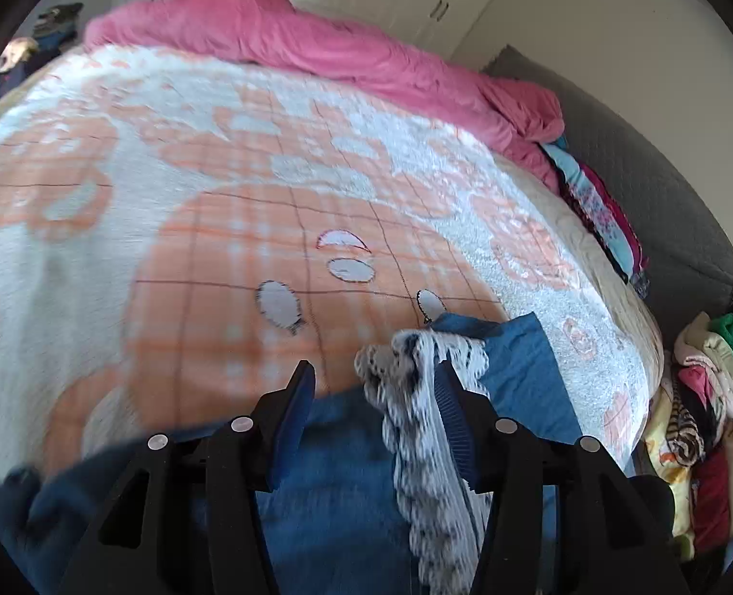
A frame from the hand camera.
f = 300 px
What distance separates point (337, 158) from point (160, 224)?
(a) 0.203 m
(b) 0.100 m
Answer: a
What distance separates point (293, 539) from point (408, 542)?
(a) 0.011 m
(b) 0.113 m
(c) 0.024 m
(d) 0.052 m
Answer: d
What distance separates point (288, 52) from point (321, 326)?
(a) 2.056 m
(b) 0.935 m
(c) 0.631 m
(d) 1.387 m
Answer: c
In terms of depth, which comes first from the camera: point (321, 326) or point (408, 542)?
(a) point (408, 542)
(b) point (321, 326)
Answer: a
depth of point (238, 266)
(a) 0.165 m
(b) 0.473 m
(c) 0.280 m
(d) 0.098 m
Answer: a
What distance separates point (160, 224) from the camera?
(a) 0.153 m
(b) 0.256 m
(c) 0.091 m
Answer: a
